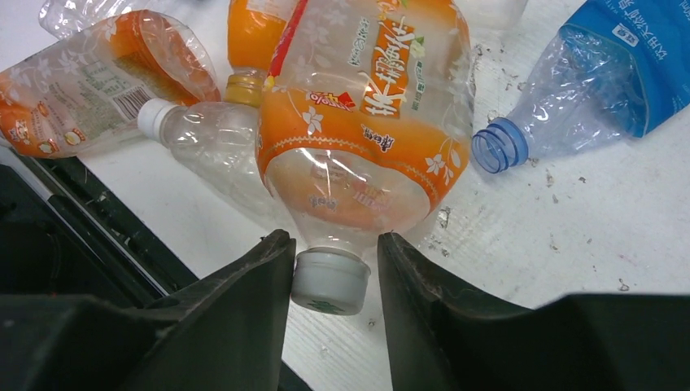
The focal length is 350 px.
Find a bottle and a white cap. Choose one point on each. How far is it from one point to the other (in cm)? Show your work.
Bottle: pixel (607, 87), depth ≈ 21.1 cm
White cap: pixel (331, 272), depth ≈ 12.2 cm
Gap in the image plane ≈ 18.8 cm
Depth gap = 21.1 - 12.2 = 8.9 cm
Distance = √(gap in the image plane² + depth gap²) = √(18.8² + 8.9²) = 20.8 cm
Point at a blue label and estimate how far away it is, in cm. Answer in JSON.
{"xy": [643, 26], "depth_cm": 20.6}
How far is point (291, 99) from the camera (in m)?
0.14
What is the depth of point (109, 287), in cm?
26.8
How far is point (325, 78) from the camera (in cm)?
14.6
